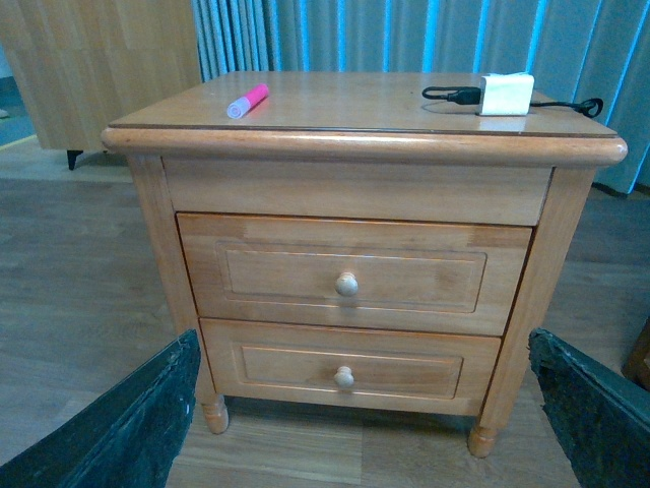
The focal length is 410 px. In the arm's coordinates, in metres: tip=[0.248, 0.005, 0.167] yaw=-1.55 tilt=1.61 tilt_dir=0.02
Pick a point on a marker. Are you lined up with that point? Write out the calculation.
Marker: at (247, 100)
Where the gripper would land if lowered straight down: below the picture
Offset right in the picture ≈ -0.091 m
Offset up in the picture ≈ 0.372 m
Picture right, in the arm's axes = (cos(yaw), sin(yaw)) = (cos(-1.55), sin(-1.55)) = (0.021, -1.000)
Picture up, in the arm's axes = (-sin(yaw), cos(yaw)) = (1.000, 0.021)
Move = offset right × picture right + offset up × picture up = -0.091 × (0.021, -1.000) + 0.372 × (1.000, 0.021) = (0.370, 0.099) m
New position = tip + move = (0.248, 0.005) + (0.370, 0.099) = (0.618, 0.104) m
Length of the move = √(0.370² + 0.099²) = 0.383 m
Lined up (within 0.02 m)? 0.383 ≥ 0.02, so no
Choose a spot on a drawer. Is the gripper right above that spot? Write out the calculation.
Drawer: at (275, 275)
Where the gripper would land if lowered straight down: below the picture
Offset right in the picture ≈ -0.071 m
Offset up in the picture ≈ 0.322 m
Picture right, in the arm's axes = (cos(yaw), sin(yaw)) = (cos(-1.55), sin(-1.55)) = (0.021, -1.000)
Picture up, in the arm's axes = (-sin(yaw), cos(yaw)) = (1.000, 0.021)
Move = offset right × picture right + offset up × picture up = -0.071 × (0.021, -1.000) + 0.322 × (1.000, 0.021) = (0.321, 0.078) m
New position = tip + move = (0.248, 0.005) + (0.321, 0.078) = (0.569, 0.083) m
Length of the move = √(0.321² + 0.078²) = 0.330 m
Lined up (within 0.02 m)? 0.330 ≥ 0.02, so no
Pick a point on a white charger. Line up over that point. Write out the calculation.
White charger: at (506, 94)
Where the gripper would land if lowered straight down: below the picture
Offset right in the picture ≈ 0.171 m
Offset up in the picture ≈ 0.349 m
Picture right, in the arm's axes = (cos(yaw), sin(yaw)) = (cos(-1.55), sin(-1.55)) = (0.021, -1.000)
Picture up, in the arm's axes = (-sin(yaw), cos(yaw)) = (1.000, 0.021)
Move = offset right × picture right + offset up × picture up = 0.171 × (0.021, -1.000) + 0.349 × (1.000, 0.021) = (0.353, -0.164) m
New position = tip + move = (0.248, 0.005) + (0.353, -0.164) = (0.601, -0.159) m
Length of the move = √(0.353² + (-0.164)²) = 0.389 m
Lined up already (within 0.02 m)? 0.389 ≥ 0.02, so no
